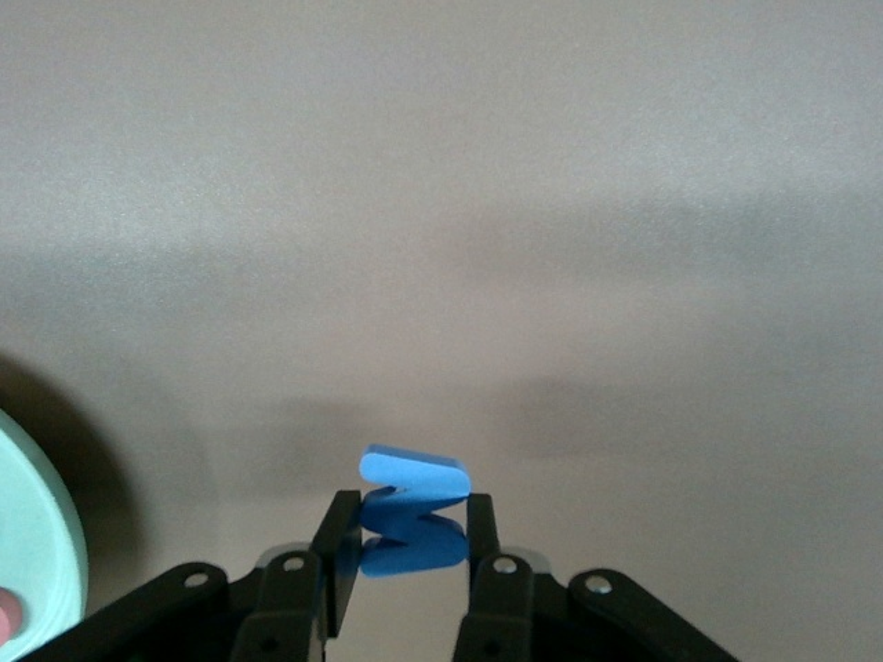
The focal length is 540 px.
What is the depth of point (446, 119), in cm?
21.7
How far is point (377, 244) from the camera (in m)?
0.226
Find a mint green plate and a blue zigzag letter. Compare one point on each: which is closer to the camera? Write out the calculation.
Mint green plate: pixel (44, 568), depth ≈ 24.8 cm
Blue zigzag letter: pixel (421, 541), depth ≈ 14.5 cm
Comparison: 14.5 < 24.8
Closer: blue zigzag letter
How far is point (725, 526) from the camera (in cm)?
25.5
